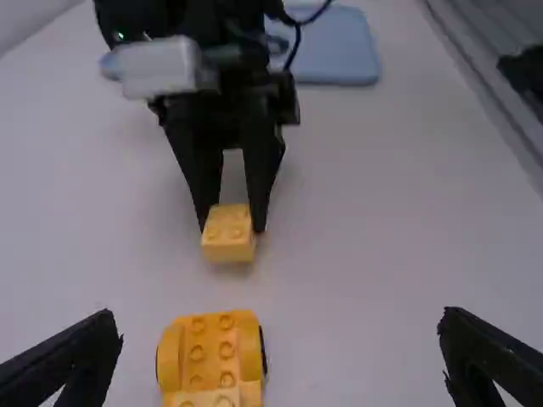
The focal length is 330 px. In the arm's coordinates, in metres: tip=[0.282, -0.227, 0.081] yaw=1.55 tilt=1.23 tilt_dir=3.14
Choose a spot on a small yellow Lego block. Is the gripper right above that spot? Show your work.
Small yellow Lego block: pixel (229, 242)
Where the gripper would land: below the image
Error right in the image ≈ -0.037 m
Error up in the image ≈ 0.093 m
Image right, in the arm's axes = (cos(yaw), sin(yaw)) = (cos(1.55), sin(1.55)) = (0.021, 1.000)
Image up, in the arm's axes = (-sin(yaw), cos(yaw)) = (-1.000, 0.021)
Move = error right · image right + error up · image up = -0.037 · (0.021, 1.000) + 0.093 · (-1.000, 0.021) = (-0.094, -0.035) m
Goal = tip + move = (0.282, -0.227) + (-0.094, -0.035) = (0.188, -0.262) m
Length of the move = √((-0.094)² + (-0.035)²) = 0.100 m
Lined up (within 0.02 m)? 0.100 ≥ 0.02, so no
